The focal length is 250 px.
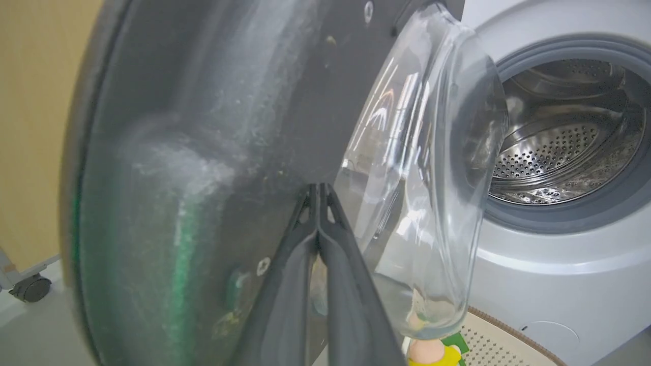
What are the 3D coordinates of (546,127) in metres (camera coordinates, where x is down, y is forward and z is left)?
(-0.086, 0.408, -0.385)

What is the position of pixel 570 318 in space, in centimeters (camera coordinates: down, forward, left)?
(29.1, 47.4, -51.0)

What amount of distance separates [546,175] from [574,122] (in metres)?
0.099

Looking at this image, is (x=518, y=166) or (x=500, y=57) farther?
(x=518, y=166)

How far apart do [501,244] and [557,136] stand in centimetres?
23.0

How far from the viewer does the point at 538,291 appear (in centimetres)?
48.3

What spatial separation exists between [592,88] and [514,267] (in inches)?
13.70

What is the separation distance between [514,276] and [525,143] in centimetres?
27.4

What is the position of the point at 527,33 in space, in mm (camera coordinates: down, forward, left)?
(-217, 351, -307)

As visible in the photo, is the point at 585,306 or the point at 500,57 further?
the point at 585,306

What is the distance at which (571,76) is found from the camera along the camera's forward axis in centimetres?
35.6

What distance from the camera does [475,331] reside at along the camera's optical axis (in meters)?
0.495

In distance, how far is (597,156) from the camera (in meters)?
0.387

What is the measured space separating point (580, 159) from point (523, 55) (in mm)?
210

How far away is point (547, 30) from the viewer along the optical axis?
33.9 cm

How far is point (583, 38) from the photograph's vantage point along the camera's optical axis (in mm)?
324

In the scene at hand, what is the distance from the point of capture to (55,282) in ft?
2.056

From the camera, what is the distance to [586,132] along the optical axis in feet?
1.258

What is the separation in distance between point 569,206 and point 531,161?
106 mm

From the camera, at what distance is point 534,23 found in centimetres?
34.2

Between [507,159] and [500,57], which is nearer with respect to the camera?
[500,57]
